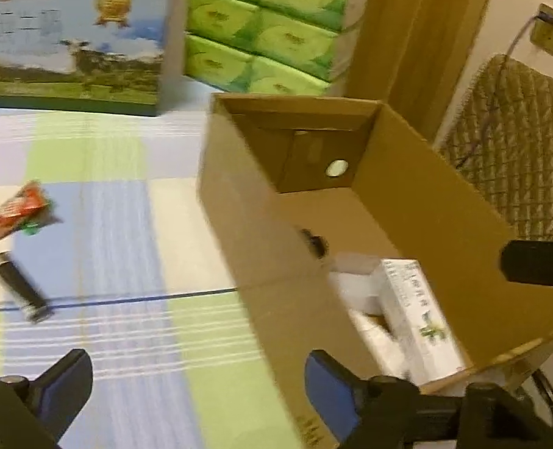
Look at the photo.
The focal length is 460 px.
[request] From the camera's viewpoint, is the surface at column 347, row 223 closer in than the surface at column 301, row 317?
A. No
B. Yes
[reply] A
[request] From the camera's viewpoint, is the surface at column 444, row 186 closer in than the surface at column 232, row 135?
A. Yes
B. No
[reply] B
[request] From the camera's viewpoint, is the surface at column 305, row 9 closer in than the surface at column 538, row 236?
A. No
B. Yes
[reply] B
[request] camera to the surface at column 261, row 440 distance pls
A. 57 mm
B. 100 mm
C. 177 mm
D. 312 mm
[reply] D
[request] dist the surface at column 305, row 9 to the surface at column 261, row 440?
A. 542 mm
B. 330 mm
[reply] A
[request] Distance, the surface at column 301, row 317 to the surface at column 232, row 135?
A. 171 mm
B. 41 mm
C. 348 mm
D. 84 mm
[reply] A
